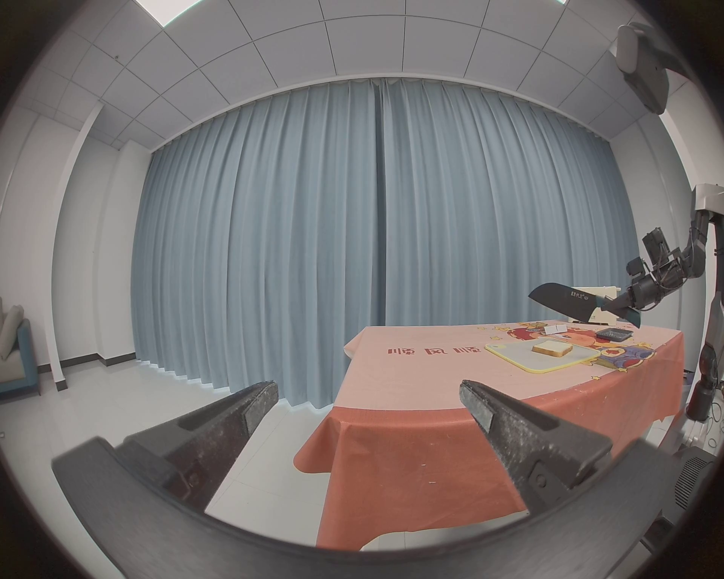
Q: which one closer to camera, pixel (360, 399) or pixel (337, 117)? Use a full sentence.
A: From the camera's viewpoint, the closer of pixel (360, 399) and pixel (337, 117) is pixel (360, 399).
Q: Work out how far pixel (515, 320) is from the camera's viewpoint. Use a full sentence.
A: The distance between the lens and pixel (515, 320) is 1168 millimetres.
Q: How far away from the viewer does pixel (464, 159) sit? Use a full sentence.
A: Looking through the camera, pixel (464, 159) is about 1187 millimetres away.
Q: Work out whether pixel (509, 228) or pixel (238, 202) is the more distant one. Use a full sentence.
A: Of pixel (509, 228) and pixel (238, 202), the one sitting further away is pixel (238, 202).
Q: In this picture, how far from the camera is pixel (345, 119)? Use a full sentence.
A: The range from the camera to pixel (345, 119) is 1268 millimetres.
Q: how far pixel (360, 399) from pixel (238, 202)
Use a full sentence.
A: In the real scene, pixel (360, 399) and pixel (238, 202) are separated by 1726 millimetres, point to point.
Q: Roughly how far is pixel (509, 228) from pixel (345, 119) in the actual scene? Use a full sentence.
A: The estimated distance from pixel (345, 119) to pixel (509, 228) is 1524 millimetres.
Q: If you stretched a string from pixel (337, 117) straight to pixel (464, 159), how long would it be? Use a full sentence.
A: From pixel (337, 117) to pixel (464, 159) it is 1081 millimetres.
